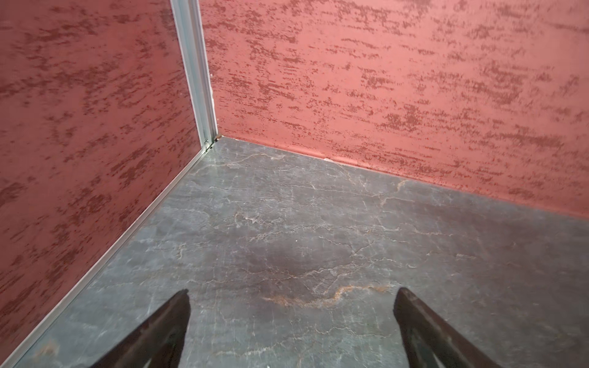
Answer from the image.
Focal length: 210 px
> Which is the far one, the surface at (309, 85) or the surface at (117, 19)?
the surface at (309, 85)
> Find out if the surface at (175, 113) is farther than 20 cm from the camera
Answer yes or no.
yes
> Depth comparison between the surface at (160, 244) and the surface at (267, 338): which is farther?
the surface at (160, 244)
